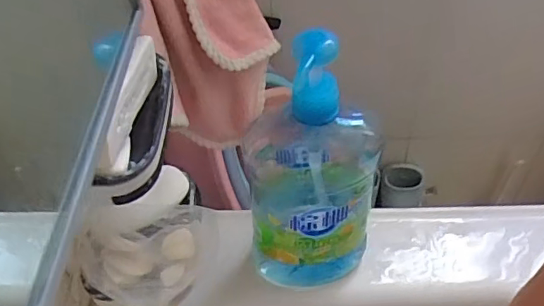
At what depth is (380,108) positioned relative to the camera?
3.837 ft

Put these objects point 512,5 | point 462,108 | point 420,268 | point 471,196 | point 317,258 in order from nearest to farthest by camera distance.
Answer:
point 317,258, point 420,268, point 512,5, point 462,108, point 471,196

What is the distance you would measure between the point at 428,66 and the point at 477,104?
0.496ft

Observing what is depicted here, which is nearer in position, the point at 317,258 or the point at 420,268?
the point at 317,258

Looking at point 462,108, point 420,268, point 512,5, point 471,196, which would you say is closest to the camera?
point 420,268

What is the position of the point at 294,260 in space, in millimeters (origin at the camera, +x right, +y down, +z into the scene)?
(21, 100, 500)

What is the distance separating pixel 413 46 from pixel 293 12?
0.861ft

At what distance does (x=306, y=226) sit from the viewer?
460 mm

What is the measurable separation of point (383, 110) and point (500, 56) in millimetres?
255

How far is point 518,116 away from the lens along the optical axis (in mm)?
1168

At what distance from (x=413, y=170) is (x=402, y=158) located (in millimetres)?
46

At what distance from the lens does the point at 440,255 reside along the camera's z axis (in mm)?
566

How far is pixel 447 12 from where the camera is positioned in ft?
3.274

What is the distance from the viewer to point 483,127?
118.6cm

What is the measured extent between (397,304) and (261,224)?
167 mm

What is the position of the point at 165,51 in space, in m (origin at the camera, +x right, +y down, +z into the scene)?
(-0.103, -0.098, 0.517)

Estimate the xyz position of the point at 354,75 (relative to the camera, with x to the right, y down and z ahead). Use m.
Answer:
(0.172, -0.161, 1.121)

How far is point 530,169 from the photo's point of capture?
1248 mm

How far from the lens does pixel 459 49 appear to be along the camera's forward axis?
3.493 feet

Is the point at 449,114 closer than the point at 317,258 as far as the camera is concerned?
No

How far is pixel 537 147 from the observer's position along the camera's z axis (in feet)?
3.986

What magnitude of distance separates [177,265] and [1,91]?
976 mm

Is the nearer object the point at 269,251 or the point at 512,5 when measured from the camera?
the point at 269,251
